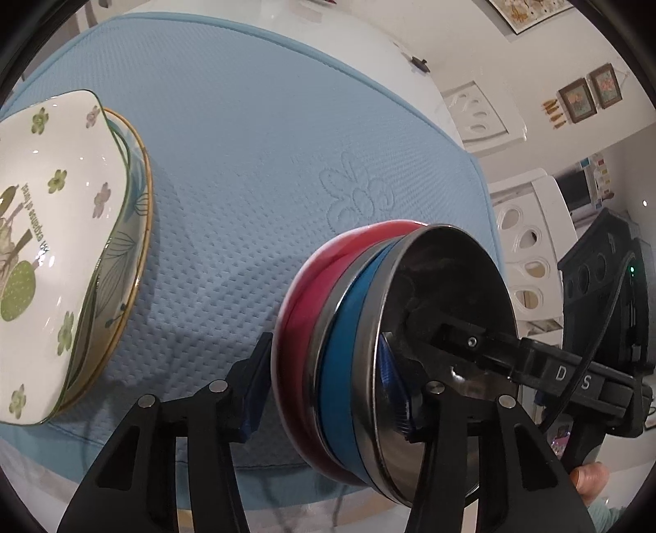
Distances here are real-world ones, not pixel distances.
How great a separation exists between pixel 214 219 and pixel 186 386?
0.101 metres

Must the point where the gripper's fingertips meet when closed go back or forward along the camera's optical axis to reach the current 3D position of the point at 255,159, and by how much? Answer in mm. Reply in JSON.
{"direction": "forward", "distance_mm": 38}

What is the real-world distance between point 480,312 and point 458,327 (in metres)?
0.037

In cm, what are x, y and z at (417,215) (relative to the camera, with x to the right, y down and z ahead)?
(9.7, -6.2, 24.8)

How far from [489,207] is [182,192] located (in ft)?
1.467

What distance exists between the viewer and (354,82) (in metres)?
0.273

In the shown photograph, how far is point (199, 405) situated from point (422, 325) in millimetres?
116

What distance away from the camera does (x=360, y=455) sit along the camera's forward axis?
64mm

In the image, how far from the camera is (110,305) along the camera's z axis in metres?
0.075

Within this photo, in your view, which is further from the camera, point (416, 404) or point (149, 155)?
point (149, 155)

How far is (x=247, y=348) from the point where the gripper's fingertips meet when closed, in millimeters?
45

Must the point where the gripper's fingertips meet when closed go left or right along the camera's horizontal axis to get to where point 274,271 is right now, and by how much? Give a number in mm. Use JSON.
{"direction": "left", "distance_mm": 32}

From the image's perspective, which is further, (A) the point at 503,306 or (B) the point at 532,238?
(B) the point at 532,238

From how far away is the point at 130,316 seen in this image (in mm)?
105

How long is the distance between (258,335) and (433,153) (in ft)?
1.108

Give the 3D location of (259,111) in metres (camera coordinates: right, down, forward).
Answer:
(-0.057, -0.142, 0.182)

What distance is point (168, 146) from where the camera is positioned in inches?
5.35

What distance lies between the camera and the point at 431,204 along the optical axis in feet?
0.879

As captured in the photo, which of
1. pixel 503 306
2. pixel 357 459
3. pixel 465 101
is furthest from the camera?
pixel 465 101

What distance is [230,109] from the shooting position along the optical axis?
168mm

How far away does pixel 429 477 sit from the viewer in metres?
0.040

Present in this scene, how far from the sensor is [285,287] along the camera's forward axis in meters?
0.157

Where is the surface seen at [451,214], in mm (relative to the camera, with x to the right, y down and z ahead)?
(162, -76, 289)

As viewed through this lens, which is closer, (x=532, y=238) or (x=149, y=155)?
(x=149, y=155)

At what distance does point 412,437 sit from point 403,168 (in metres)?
0.269

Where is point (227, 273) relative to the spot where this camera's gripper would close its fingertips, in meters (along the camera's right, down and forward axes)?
(-0.057, -0.035, 0.010)

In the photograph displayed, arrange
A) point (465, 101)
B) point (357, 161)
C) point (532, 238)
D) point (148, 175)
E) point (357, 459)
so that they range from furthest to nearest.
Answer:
point (465, 101), point (532, 238), point (357, 161), point (148, 175), point (357, 459)
